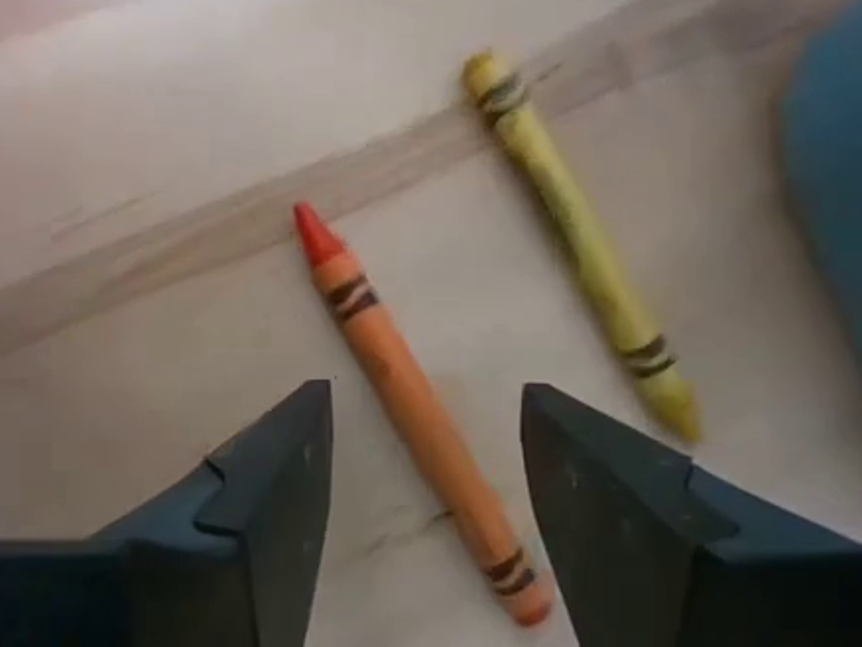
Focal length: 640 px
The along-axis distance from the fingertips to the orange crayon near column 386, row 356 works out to 17 mm.
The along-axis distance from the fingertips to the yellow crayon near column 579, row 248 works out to 33 mm.
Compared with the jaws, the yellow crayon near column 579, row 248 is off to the right.
